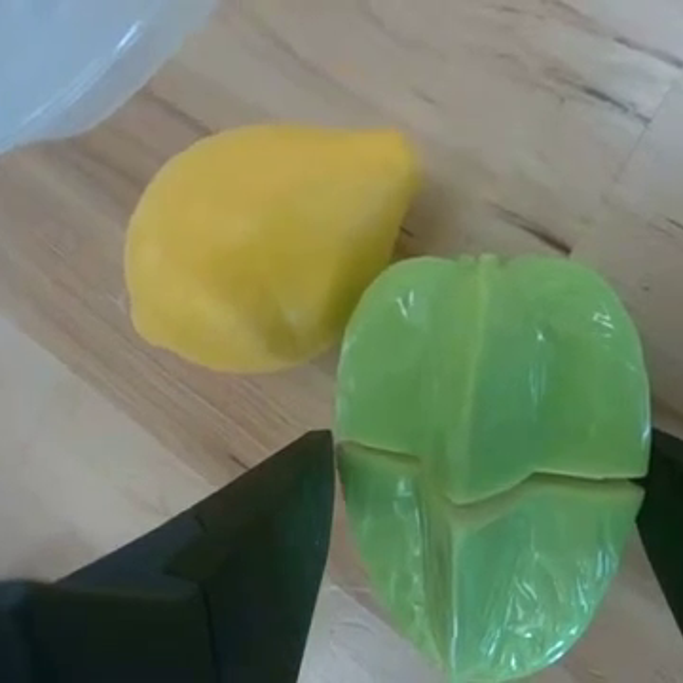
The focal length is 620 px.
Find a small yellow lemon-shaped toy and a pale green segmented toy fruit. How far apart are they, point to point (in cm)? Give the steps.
Small yellow lemon-shaped toy: at (260, 247), depth ≈ 9.9 cm
Pale green segmented toy fruit: at (490, 446), depth ≈ 8.6 cm
Gap across the image ≈ 4.7 cm
Depth gap = 9.9 - 8.6 = 1.3 cm
Straight-line distance = √(gap across the image² + depth gap²) = √(4.7² + 1.3²) = 4.9 cm
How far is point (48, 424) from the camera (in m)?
0.174
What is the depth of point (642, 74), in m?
0.109
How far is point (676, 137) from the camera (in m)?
0.108
